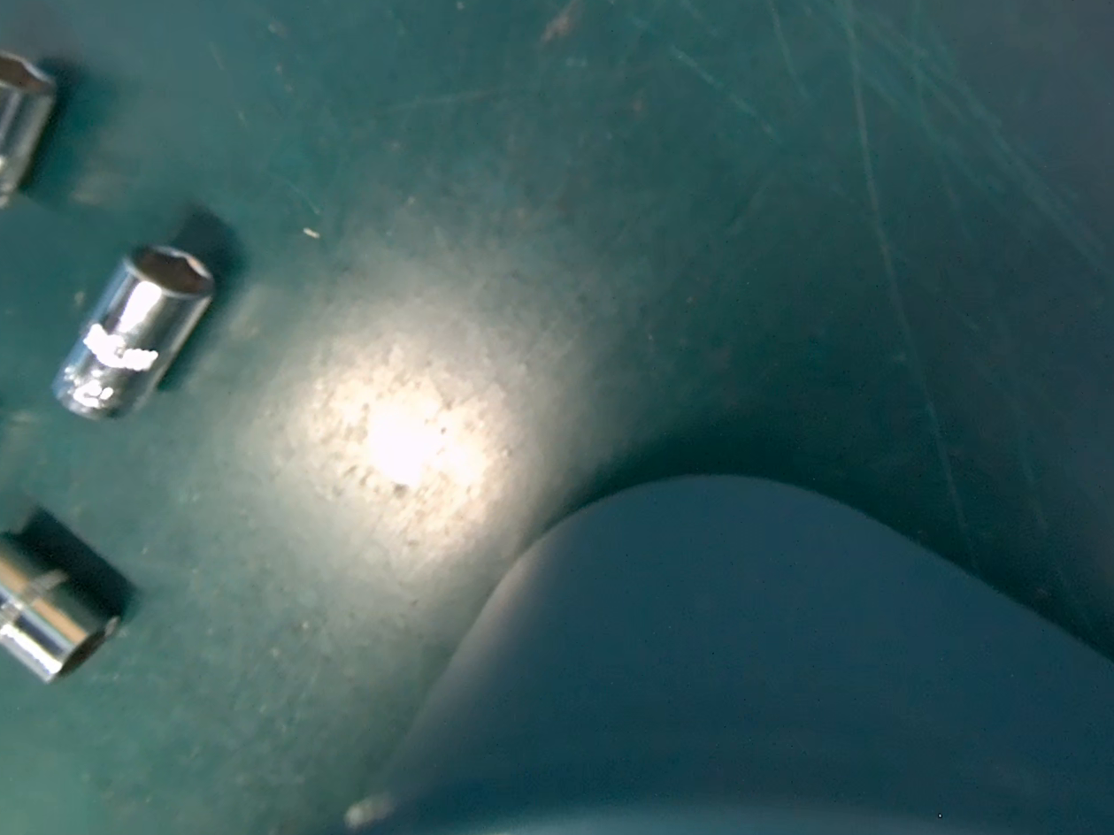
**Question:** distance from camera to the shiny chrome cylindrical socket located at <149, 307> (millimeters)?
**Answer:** Approximately 91 mm.

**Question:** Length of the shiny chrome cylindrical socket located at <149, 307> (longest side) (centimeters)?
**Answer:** Approximately 3.2 cm.

